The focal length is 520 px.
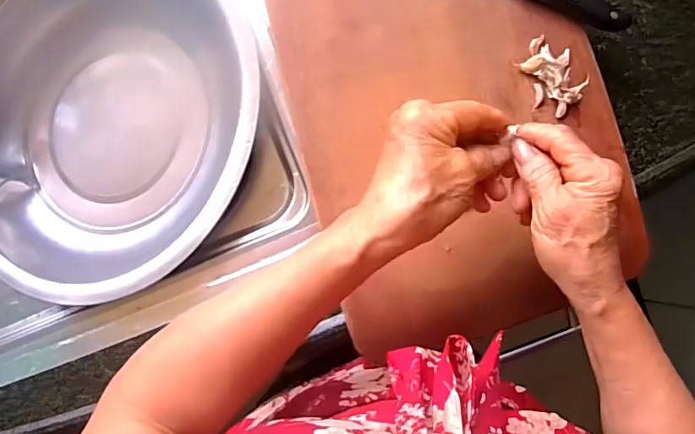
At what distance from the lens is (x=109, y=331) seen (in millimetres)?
422

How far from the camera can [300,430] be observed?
208 mm

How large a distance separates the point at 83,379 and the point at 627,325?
447 mm

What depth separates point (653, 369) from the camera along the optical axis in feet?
0.93

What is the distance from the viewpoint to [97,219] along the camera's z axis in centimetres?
49.1

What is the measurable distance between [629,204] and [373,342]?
24.7cm

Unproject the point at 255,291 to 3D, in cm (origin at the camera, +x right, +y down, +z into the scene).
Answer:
(-5.2, 4.2, 29.0)

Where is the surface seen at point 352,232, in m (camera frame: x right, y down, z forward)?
(0.002, 0.008, 0.284)

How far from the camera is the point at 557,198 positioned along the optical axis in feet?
0.94

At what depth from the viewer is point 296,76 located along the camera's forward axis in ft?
1.30

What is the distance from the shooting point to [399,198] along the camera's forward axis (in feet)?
0.92

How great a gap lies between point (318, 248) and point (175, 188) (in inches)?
10.04

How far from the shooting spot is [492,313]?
1.338 ft

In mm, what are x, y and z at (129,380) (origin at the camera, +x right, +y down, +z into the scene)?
(-131, 99, 282)

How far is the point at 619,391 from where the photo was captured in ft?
0.95
